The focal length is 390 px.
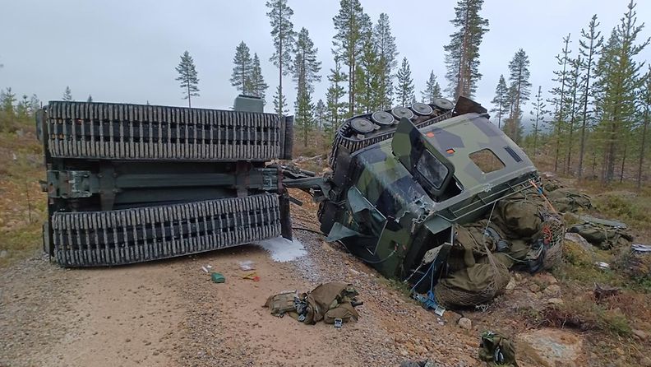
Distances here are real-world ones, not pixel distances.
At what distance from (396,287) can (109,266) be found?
3880 mm

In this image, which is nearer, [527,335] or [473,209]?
[527,335]

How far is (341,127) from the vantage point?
7.53 meters

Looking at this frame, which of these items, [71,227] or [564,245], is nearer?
[71,227]

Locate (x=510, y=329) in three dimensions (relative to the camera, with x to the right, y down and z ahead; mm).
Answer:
(2366, 1862, 5012)

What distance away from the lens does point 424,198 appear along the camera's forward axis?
19.6 feet

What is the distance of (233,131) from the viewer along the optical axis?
5.49 m

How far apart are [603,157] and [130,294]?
37209 mm

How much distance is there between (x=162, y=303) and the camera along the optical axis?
3.97m

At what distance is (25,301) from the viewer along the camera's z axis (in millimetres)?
3934

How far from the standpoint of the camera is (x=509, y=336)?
475cm

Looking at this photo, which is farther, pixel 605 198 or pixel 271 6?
pixel 271 6

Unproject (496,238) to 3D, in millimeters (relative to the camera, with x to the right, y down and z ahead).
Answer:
(2875, 921, 6617)

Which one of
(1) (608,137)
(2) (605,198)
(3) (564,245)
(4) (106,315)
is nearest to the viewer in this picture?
(4) (106,315)

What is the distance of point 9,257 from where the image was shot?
5.32m

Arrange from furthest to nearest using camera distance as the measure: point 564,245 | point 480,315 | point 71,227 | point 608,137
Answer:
point 608,137 → point 564,245 → point 480,315 → point 71,227

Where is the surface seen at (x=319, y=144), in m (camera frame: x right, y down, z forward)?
(-0.56, -3.55, 35.69)

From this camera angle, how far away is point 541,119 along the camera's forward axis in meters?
48.2

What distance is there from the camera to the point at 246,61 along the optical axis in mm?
42812

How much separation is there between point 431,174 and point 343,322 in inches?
121

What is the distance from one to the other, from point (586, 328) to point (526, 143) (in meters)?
50.1

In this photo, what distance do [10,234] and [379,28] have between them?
34.9 m

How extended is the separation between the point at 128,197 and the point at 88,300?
1564 mm
